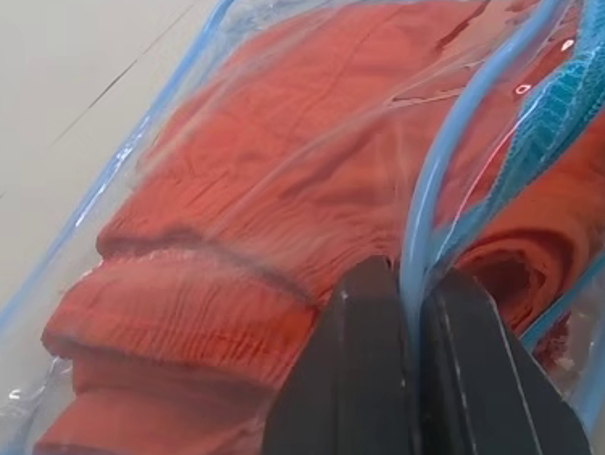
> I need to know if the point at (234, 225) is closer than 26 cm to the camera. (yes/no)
yes
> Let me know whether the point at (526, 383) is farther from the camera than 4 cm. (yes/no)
yes
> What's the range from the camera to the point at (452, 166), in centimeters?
Roughly 9.1 cm.
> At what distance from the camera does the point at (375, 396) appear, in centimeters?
6.3 cm, roughly.
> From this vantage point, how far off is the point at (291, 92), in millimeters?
I'd estimate 167 mm.
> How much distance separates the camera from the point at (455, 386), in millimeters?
That's 65 mm.
